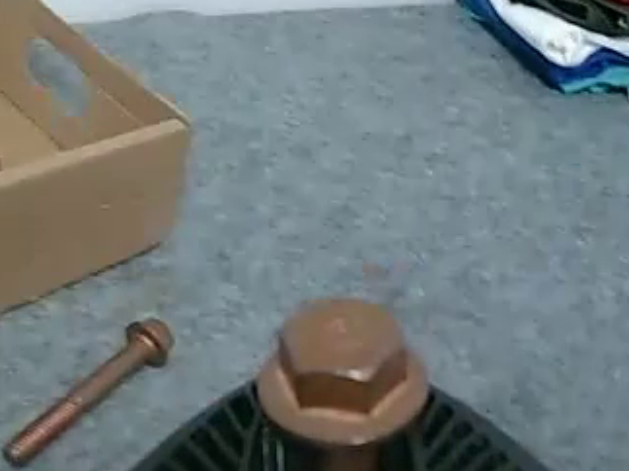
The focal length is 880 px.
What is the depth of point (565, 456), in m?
0.34
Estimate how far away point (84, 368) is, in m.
0.28
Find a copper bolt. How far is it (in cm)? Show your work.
Location: (148, 339)
Endpoints: (22, 464), (166, 325)
Apparent size = √((166 − 22)² + (464 − 325)²) = 200 px
Physical size ≈ 6.3 cm
Distance from the camera = focal length × physical size ÷ apparent size = 880 × 6.3 ÷ 200 = 27.7 cm
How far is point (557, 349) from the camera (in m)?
0.38
